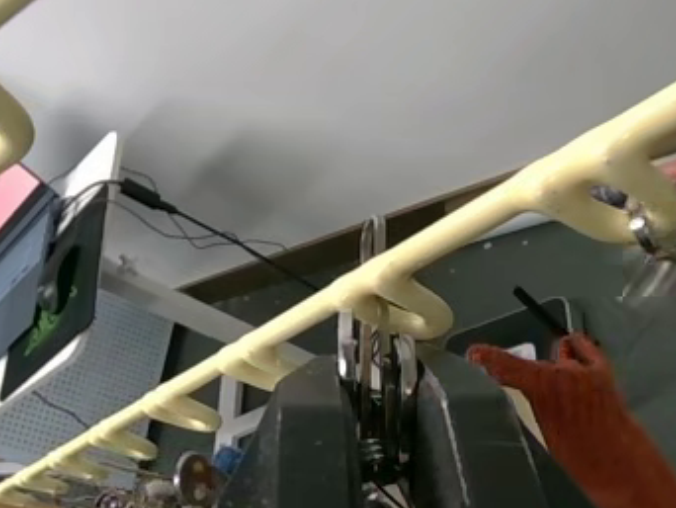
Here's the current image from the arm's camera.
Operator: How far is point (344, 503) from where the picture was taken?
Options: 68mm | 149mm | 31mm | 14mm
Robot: 68mm
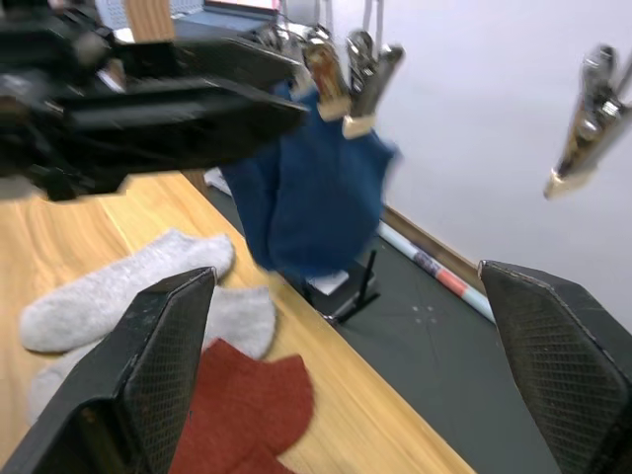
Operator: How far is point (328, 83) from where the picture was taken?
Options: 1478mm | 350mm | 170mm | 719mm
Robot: 170mm
